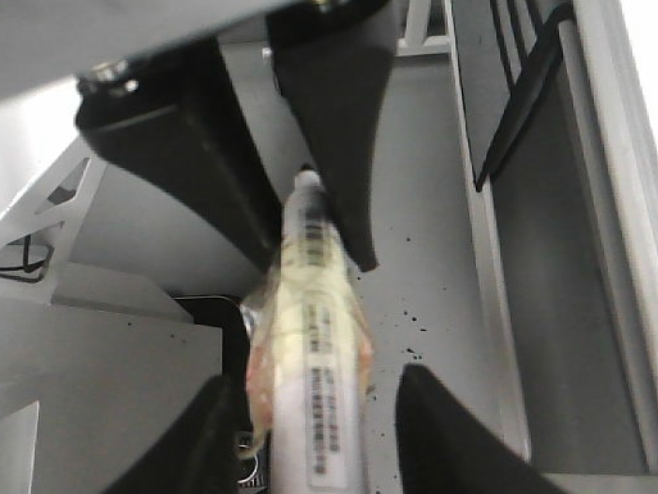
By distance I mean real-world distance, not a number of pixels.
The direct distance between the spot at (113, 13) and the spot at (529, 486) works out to 7.3 centimetres.
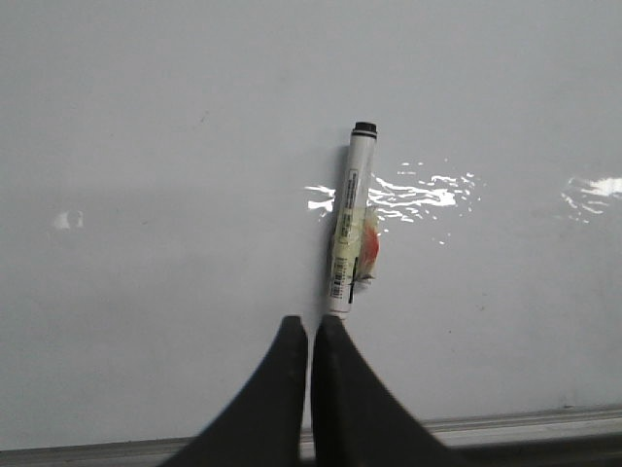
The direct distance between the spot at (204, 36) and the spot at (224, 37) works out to 1.2 centimetres.
